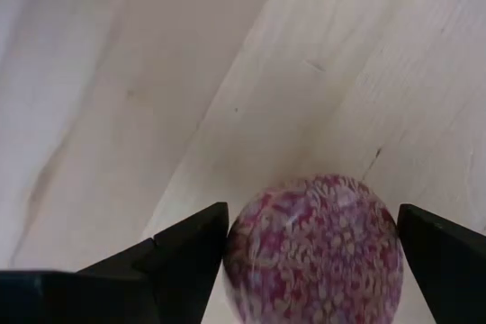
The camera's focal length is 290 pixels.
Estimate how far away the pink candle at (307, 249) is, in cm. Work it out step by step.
Physical size ~ 6.2 cm
Edge pixels: (227, 249), (401, 249)
Size in the image = 401 - 227 = 174 px
Depth = focal length * physical size / size in the image = 290 * 6.2 / 174 = 10.3 cm
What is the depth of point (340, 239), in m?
0.10
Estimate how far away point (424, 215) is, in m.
0.09
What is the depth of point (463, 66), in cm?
12.0
